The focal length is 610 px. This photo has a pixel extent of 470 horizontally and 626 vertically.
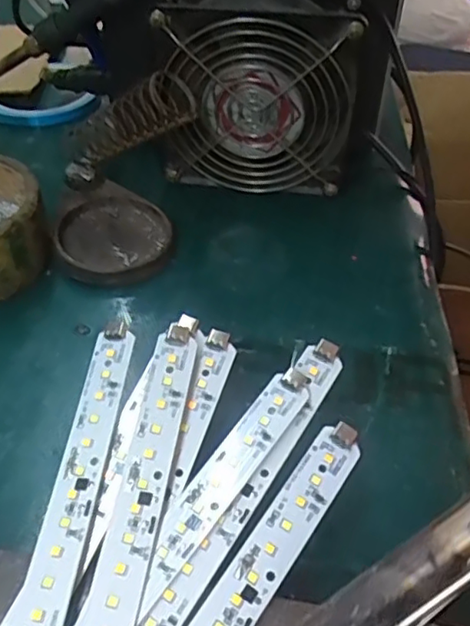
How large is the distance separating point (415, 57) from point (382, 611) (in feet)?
2.917

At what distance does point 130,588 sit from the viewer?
0.683 ft

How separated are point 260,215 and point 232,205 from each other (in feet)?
0.066

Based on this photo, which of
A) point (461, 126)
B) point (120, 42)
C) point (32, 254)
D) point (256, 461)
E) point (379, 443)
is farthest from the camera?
point (461, 126)

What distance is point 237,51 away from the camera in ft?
1.062

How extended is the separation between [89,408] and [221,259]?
13.5cm

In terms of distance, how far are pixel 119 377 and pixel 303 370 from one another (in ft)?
0.254

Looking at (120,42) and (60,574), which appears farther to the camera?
(120,42)

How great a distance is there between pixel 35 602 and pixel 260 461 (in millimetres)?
90

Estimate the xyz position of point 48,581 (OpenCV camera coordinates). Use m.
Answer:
(-0.063, 0.091, 0.211)

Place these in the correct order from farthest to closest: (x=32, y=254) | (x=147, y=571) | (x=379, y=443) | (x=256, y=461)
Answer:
(x=32, y=254), (x=379, y=443), (x=256, y=461), (x=147, y=571)

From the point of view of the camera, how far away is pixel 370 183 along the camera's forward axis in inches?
15.32

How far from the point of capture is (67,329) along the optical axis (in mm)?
316

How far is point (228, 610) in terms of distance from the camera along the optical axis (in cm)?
20.8

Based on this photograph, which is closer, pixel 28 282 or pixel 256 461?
pixel 256 461

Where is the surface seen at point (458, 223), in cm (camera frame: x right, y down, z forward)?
(34.3, -13.8, 92.3)

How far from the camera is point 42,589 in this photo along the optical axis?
209 millimetres

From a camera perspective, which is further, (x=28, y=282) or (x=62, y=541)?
(x=28, y=282)

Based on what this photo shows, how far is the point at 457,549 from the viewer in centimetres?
14.8

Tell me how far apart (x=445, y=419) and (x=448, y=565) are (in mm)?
142

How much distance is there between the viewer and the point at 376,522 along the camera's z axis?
24.8 centimetres

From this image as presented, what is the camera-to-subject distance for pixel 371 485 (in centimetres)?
25.9

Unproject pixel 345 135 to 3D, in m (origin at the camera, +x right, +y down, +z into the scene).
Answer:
(0.065, -0.104, 0.351)
